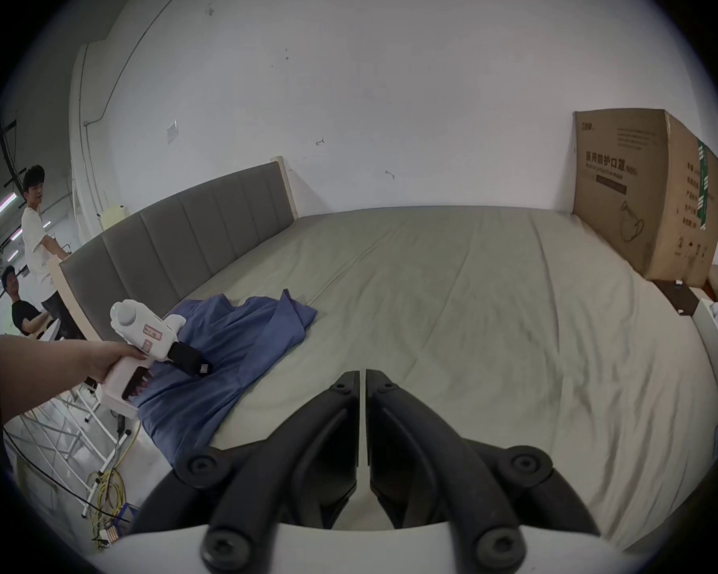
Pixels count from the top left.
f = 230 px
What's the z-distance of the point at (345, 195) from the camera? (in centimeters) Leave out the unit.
113.4
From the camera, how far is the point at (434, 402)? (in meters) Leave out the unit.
0.259
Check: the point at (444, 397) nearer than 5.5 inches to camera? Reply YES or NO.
NO
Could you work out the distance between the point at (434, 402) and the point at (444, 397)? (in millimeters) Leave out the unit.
16
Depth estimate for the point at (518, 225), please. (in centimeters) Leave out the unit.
66.8
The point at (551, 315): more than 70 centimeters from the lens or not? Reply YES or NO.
NO
